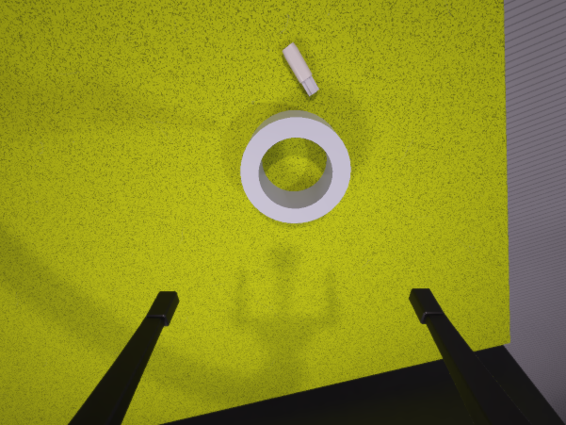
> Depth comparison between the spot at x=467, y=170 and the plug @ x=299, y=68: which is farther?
spot at x=467, y=170
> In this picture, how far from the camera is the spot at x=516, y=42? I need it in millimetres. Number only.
866
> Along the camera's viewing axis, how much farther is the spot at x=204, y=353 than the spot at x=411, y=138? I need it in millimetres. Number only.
176
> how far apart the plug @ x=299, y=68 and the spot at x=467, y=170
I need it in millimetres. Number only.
229
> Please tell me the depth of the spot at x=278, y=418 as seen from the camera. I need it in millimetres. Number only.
579
